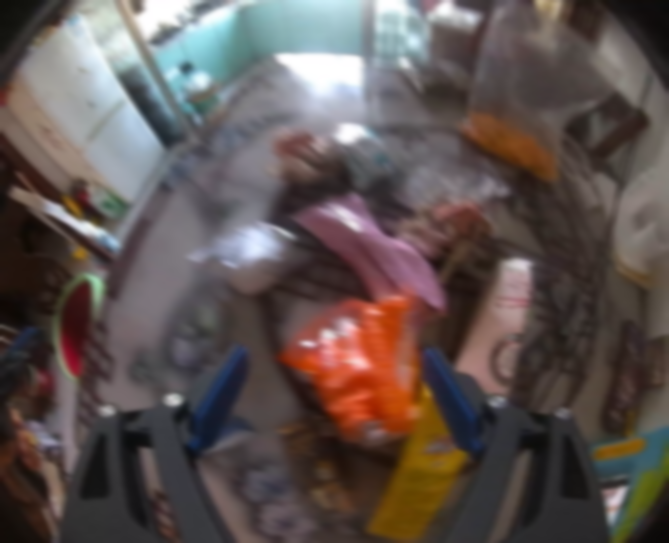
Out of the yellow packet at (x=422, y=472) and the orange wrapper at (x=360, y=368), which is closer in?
Between the yellow packet at (x=422, y=472) and the orange wrapper at (x=360, y=368), the one more in the foreground is the yellow packet.

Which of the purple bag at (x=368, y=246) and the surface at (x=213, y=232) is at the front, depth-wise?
The nearer to the camera, of the purple bag at (x=368, y=246) and the surface at (x=213, y=232), is the purple bag at (x=368, y=246).

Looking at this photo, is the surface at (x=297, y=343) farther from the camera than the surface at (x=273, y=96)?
No

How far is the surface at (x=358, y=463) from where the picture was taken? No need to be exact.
The scene depth at the surface at (x=358, y=463) is 18 cm.

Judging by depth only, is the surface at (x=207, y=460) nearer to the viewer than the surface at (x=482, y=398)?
No

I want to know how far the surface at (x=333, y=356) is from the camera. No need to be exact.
Relative to the camera, the surface at (x=333, y=356) sits at a depth of 18 cm.

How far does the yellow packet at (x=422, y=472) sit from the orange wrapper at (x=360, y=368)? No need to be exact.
The real-world distance between the orange wrapper at (x=360, y=368) and the yellow packet at (x=422, y=472) is approximately 8 cm.

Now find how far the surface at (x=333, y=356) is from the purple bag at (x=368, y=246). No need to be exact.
The estimated distance from the surface at (x=333, y=356) to the purple bag at (x=368, y=246) is 9 cm.

